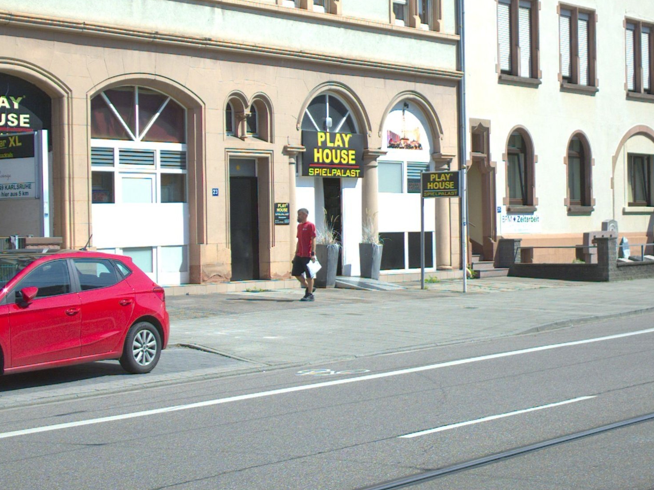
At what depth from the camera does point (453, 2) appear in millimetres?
35887

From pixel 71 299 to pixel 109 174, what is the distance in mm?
10914

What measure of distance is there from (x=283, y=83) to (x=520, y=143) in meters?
9.34

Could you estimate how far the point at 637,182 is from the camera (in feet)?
143

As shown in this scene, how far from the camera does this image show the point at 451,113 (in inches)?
1408

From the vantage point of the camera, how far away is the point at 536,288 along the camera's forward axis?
114 feet

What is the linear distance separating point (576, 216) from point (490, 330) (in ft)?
57.0

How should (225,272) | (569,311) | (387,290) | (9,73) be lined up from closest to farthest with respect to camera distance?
(9,73), (569,311), (225,272), (387,290)

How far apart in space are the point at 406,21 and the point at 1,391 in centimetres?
2049

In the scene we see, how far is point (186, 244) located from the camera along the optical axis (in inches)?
1144

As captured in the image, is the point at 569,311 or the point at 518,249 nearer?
the point at 569,311

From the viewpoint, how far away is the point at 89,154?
26.7 meters

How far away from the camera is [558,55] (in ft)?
131

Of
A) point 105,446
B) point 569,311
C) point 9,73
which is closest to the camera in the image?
point 105,446

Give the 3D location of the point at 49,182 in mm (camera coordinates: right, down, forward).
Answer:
(-4146, -938, 22676)

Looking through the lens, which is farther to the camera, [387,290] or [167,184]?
[387,290]

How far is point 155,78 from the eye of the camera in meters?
28.1

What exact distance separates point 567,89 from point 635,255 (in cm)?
478

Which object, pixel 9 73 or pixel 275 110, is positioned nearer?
pixel 9 73

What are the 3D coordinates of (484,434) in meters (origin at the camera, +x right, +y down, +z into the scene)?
(1.21, 1.44, 11.60)

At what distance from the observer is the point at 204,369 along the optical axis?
61.2 feet

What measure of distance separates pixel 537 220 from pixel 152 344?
74.2 feet

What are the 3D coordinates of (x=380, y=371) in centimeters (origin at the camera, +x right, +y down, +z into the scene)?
(65, 152, 1835)
